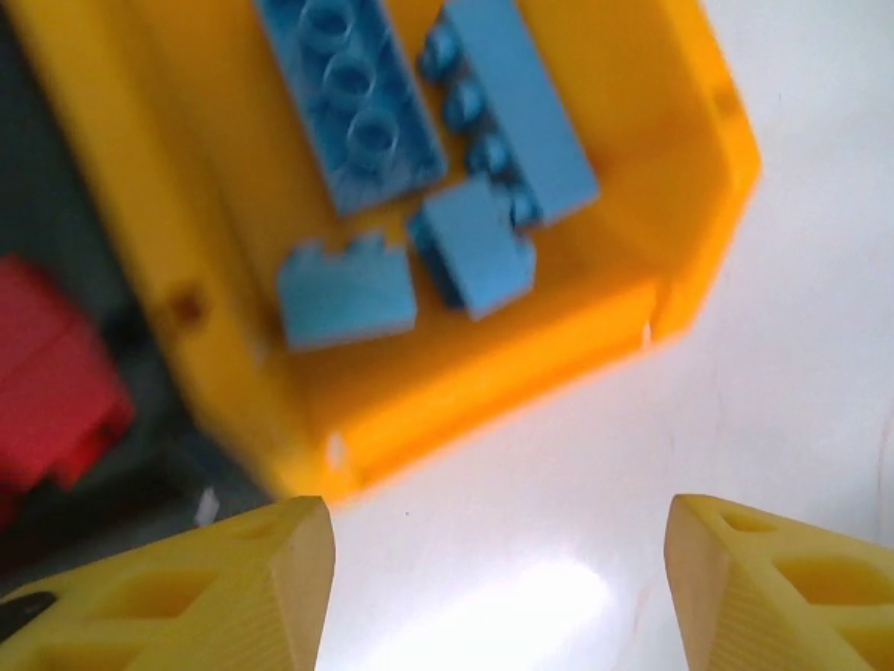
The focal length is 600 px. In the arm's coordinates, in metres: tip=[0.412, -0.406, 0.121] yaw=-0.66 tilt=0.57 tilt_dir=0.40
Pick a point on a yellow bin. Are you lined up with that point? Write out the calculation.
Yellow bin: pixel (694, 139)
Spot straight below the gripper: (425, 453)
Error right in the image: about 0.054 m
Error up in the image: about 0.072 m
Image right, in the arm's axes = (cos(yaw), sin(yaw)) = (cos(-0.66), sin(-0.66)) = (0.790, -0.613)
Image up, in the arm's axes = (-sin(yaw), cos(yaw)) = (0.613, 0.790)
Move = error right * image right + error up * image up = 0.054 * (0.790, -0.613) + 0.072 * (0.613, 0.790) = (0.087, 0.024) m
New position = tip + move = (0.412, -0.406) + (0.087, 0.024) = (0.499, -0.382) m
Distance to move = sqrt(0.087^2 + 0.024^2) = 0.090 m
Lined up (within 0.02 m)? 0.090 >= 0.02, so no
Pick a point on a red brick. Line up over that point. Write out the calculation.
Red brick: pixel (54, 382)
Spot straight below the gripper: (425, 453)
Error right in the image: about -0.082 m
Error up in the image: about 0.020 m
Image right, in the arm's axes = (cos(yaw), sin(yaw)) = (cos(-0.66), sin(-0.66)) = (0.790, -0.613)
Image up, in the arm's axes = (-sin(yaw), cos(yaw)) = (0.613, 0.790)
Move = error right * image right + error up * image up = -0.082 * (0.790, -0.613) + 0.020 * (0.613, 0.790) = (-0.053, 0.066) m
New position = tip + move = (0.412, -0.406) + (-0.053, 0.066) = (0.359, -0.340) m
Distance to move = sqrt((-0.053)^2 + 0.066^2) = 0.085 m
Lined up to begin with (within 0.02 m)? 0.085 >= 0.02, so no
